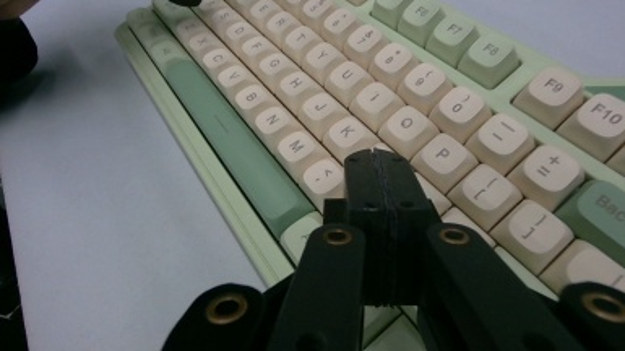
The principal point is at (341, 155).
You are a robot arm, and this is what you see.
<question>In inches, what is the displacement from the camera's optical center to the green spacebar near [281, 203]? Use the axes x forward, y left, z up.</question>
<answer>(5.2, 0.9, -0.7)</answer>
